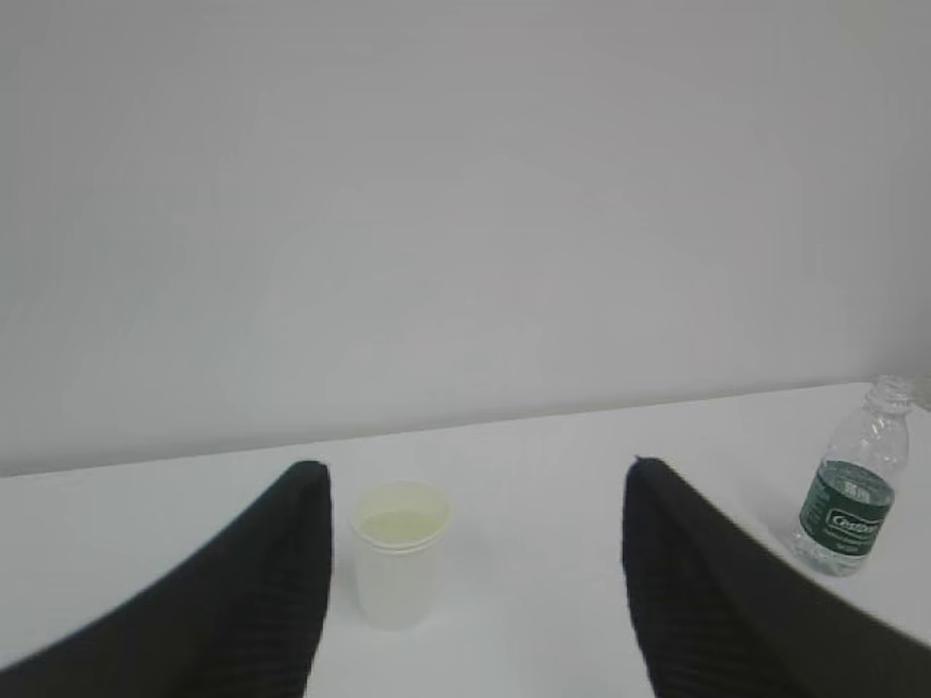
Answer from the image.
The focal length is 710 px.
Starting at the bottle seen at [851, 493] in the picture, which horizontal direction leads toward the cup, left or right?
Left
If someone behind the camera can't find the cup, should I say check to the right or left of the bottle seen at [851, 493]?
Left
